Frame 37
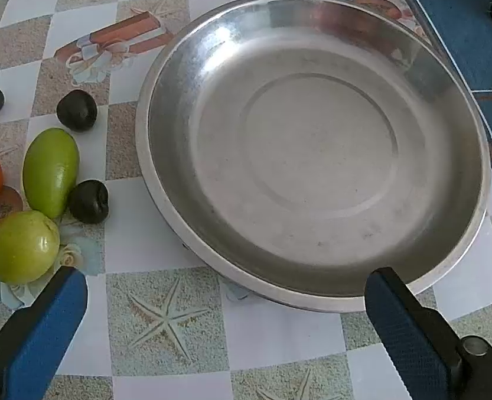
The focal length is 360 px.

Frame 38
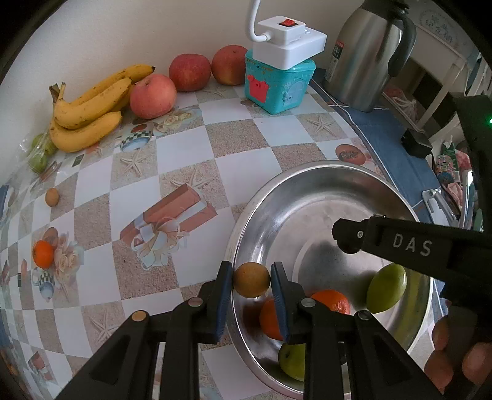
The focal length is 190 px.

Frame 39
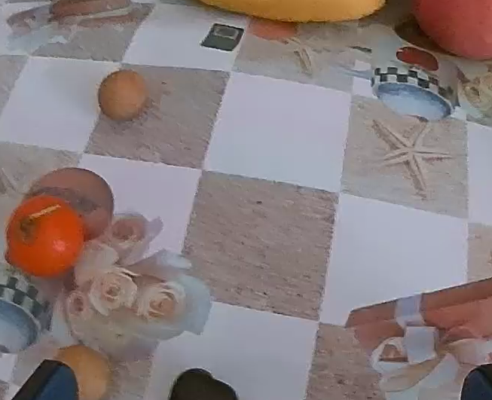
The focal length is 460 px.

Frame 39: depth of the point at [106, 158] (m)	0.234
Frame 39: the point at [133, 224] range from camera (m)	0.217
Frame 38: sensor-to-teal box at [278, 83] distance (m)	0.192
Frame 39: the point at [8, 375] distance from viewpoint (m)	0.186
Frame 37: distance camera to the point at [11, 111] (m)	0.241
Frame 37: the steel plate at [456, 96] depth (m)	0.232
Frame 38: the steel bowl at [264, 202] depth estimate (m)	0.157
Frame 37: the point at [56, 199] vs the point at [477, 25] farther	point at [477, 25]
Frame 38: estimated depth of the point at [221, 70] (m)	0.242
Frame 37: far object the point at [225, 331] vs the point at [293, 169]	point at [293, 169]
